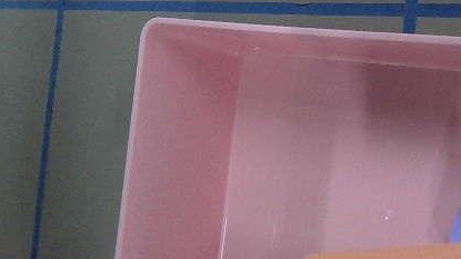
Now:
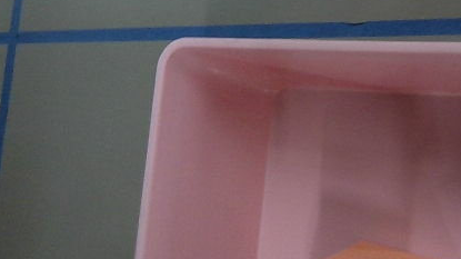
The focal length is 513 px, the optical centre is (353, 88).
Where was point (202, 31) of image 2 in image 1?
[195, 6]
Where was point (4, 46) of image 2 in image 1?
[55, 11]
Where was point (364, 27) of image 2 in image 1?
[309, 7]
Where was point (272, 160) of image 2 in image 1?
[241, 107]
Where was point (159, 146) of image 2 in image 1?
[145, 93]
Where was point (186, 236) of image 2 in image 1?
[168, 156]
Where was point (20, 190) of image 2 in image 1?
[69, 123]
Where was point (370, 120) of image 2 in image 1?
[309, 79]
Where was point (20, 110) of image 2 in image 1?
[68, 62]
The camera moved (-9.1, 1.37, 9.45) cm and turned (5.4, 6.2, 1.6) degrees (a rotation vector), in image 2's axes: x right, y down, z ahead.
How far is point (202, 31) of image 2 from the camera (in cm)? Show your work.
In image 1: (195, 6)
Lens distortion: small
With the camera's turn undone = (195, 6) rotated by (-5.4, -6.2, -1.6) degrees = (132, 58)
Disparity in x = 132 - 202 = -70 px
Pixels from centre = 132 - 353 = -221 px
Depth = (focal length * move right - pixels from centre * move ahead) / disparity = (513 * (-9.1) - (-221) * 9.45) / (-70) = (-4668.3 - (-2088.45)) / (-70) = -2579.85 / (-70) = 36.9 cm
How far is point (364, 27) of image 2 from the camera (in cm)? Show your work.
In image 1: (309, 7)
Lens distortion: small
With the camera's turn undone = (309, 7) rotated by (-5.4, -6.2, -1.6) degrees = (251, 57)
Disparity in x = 251 - 364 = -113 px
Pixels from centre = 251 - 353 = -102 px
Depth = (focal length * move right - pixels from centre * move ahead) / disparity = (513 * (-9.1) - (-102) * 9.45) / (-113) = (-4668.3 - (-963.9)) / (-113) = -3704.4 / (-113) = 32.8 cm
